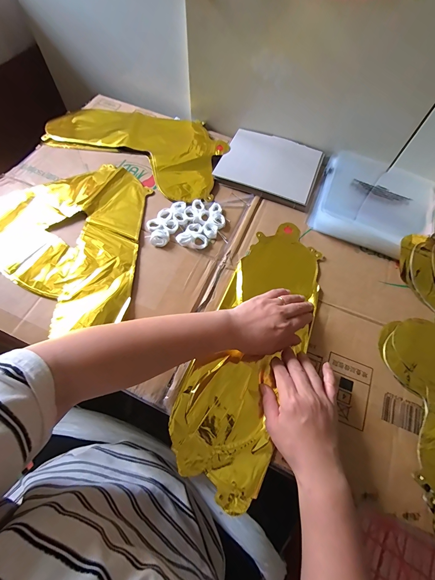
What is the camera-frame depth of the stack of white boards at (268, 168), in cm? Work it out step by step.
Edges: (222, 156), (314, 187)
Actual size across the view ≈ 20.1 cm
Size in pixels = √((314 - 222)² + (187 - 156)²) = 97 px
Focal length ≈ 270 px
Distance from the camera = focal length × actual size / size in pixels = 270 × 20.1 / 97 = 55.9 cm
